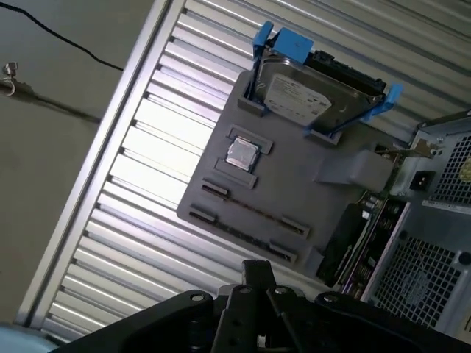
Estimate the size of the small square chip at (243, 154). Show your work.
Actual size ≈ 3.5 cm
Edge pixels: (230, 147), (255, 160)
Size in the image = √((255 - 230)² + (160 - 147)²) = 28 px
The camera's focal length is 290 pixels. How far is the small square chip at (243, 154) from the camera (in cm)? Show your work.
Depth = focal length · actual size / size in the image = 290 · 3.5 / 28 = 36.2 cm
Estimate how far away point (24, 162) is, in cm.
111.4
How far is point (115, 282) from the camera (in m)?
0.378
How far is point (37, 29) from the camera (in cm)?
110.2
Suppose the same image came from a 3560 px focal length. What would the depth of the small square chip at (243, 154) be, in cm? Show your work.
Depth = focal length · actual size / size in the image = 3560 · 3.5 / 28 = 445.0 cm
